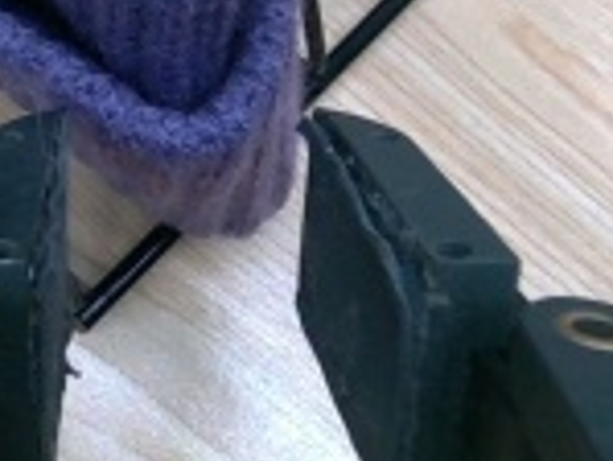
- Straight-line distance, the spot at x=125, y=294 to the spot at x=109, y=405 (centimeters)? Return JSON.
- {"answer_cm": 1.9}
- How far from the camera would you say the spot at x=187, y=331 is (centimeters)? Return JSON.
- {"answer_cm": 15.9}
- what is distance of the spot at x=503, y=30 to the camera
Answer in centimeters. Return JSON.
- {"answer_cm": 19.1}
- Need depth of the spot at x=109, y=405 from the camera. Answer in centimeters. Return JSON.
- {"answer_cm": 15.2}
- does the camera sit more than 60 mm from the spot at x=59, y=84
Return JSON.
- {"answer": true}
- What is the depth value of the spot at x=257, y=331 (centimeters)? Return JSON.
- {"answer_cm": 16.2}
